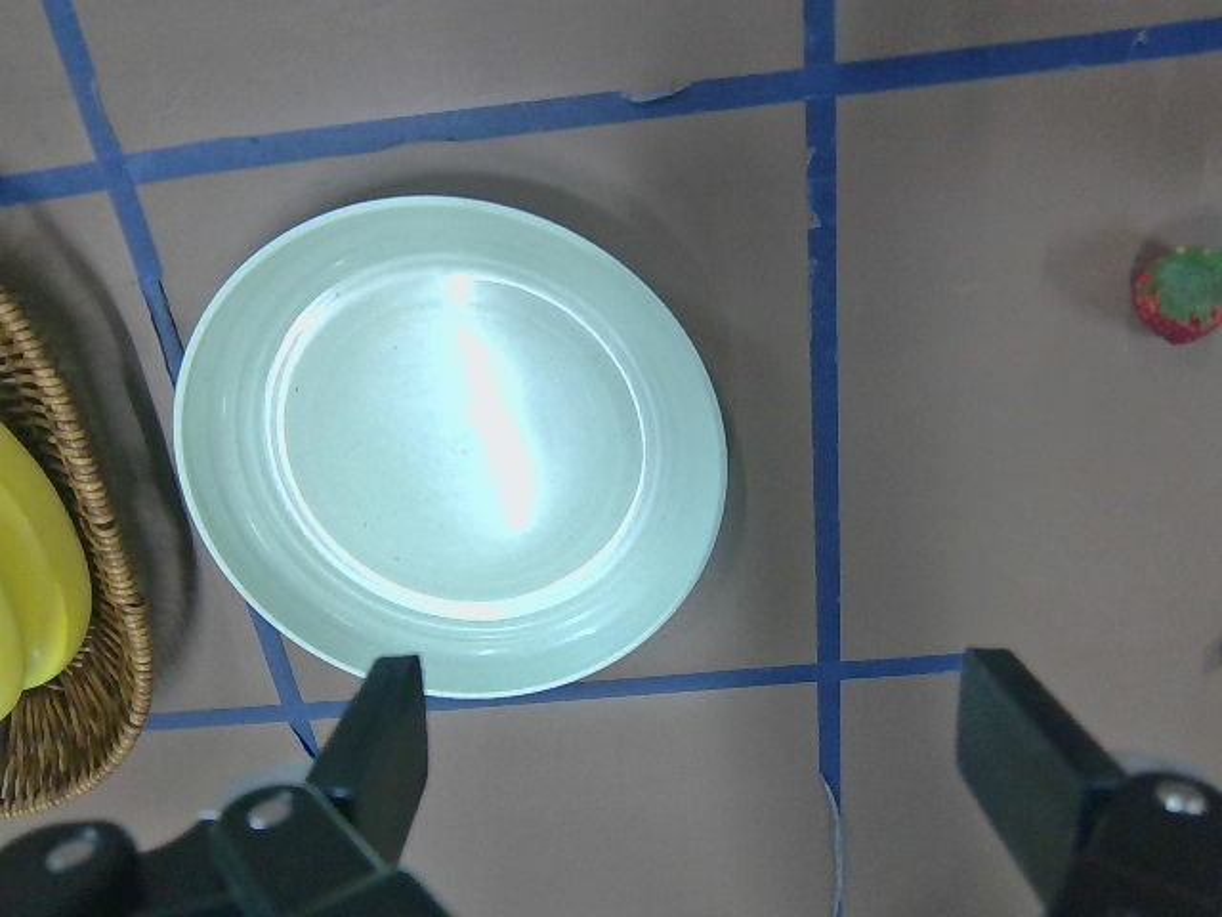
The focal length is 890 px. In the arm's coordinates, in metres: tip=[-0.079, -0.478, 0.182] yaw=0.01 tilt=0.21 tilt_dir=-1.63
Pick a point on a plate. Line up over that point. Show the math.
Plate: at (451, 438)
Going straight down, the gripper lands at: (674, 378)
Gap right in the picture ≈ -0.083 m
Gap up in the picture ≈ -0.027 m
Picture right, in the arm's axes = (cos(yaw), sin(yaw)) = (cos(0.01), sin(0.01)) = (1.000, 0.010)
Picture up, in the arm's axes = (-sin(yaw), cos(yaw)) = (-0.010, 1.000)
Move = gap right · picture right + gap up · picture up = -0.083 · (1.000, 0.010) + (-0.027) · (-0.010, 1.000) = (-0.083, -0.028) m
Target = tip + move = (-0.079, -0.478) + (-0.083, -0.028) = (-0.162, -0.506) m
Distance to move = √((-0.083)² + (-0.028)²) = 0.088 m
Lined up already (within 0.02 m)? 0.088 ≥ 0.02, so no
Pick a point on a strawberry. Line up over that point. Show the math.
Strawberry: at (1177, 287)
Going straight down, the gripper lands at: (674, 378)
Gap right in the picture ≈ 0.162 m
Gap up in the picture ≈ 0.030 m
Picture right, in the arm's axes = (cos(yaw), sin(yaw)) = (cos(0.01), sin(0.01)) = (1.000, 0.010)
Picture up, in the arm's axes = (-sin(yaw), cos(yaw)) = (-0.010, 1.000)
Move = gap right · picture right + gap up · picture up = 0.162 · (1.000, 0.010) + 0.030 · (-0.010, 1.000) = (0.162, 0.032) m
Target = tip + move = (-0.079, -0.478) + (0.162, 0.032) = (0.083, -0.446) m
Distance to move = √(0.162² + 0.032²) = 0.165 m
Lined up already (within 0.02 m)? 0.165 ≥ 0.02, so no
